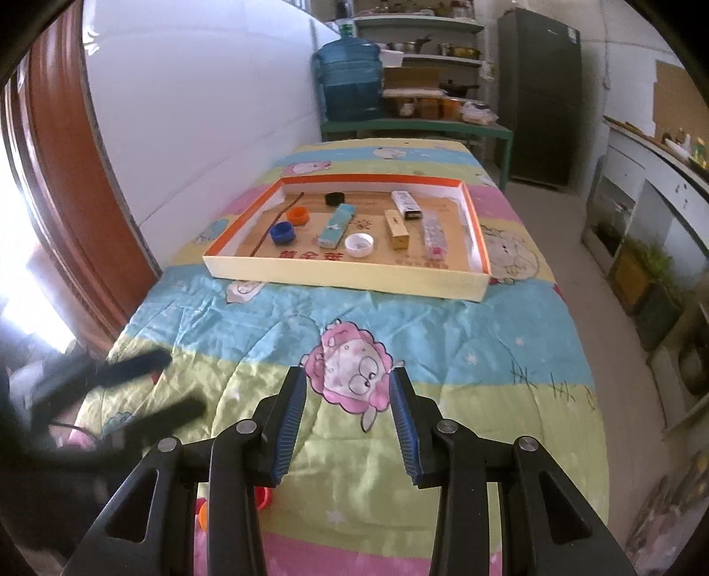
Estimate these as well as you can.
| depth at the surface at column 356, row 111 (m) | 0.94 |
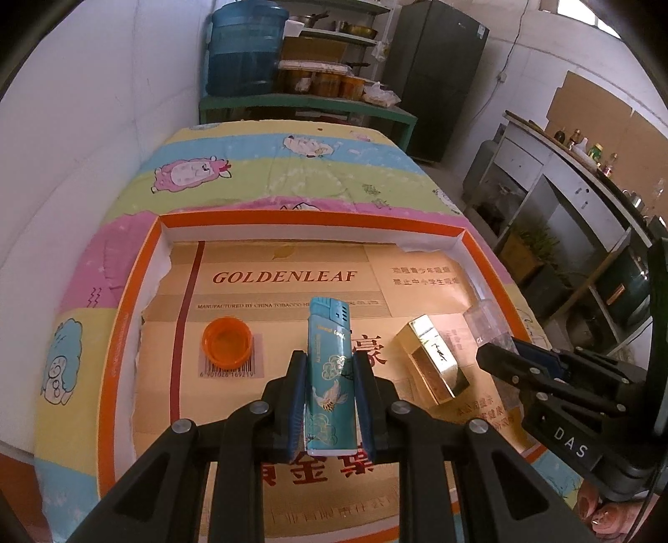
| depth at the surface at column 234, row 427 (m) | 0.06 |
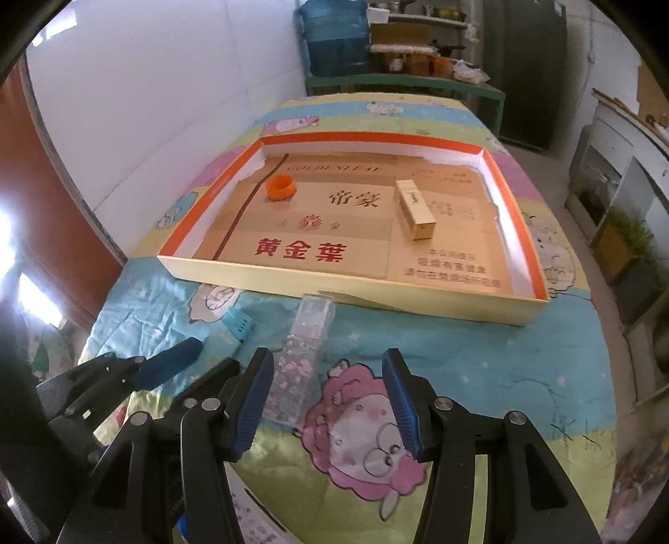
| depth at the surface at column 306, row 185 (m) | 0.26 |
